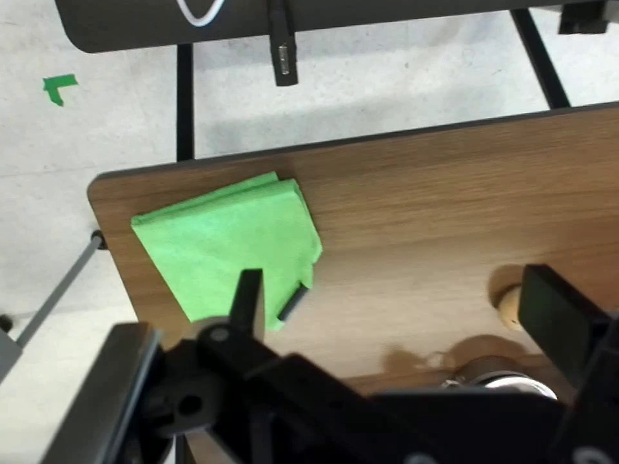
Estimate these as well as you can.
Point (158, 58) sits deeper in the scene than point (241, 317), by 35.0 inches.
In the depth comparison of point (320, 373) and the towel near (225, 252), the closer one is point (320, 373).
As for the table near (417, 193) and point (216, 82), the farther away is point (216, 82).
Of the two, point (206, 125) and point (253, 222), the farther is point (206, 125).
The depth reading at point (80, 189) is 46.0 inches.
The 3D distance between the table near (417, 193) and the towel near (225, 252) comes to 7.3 inches.
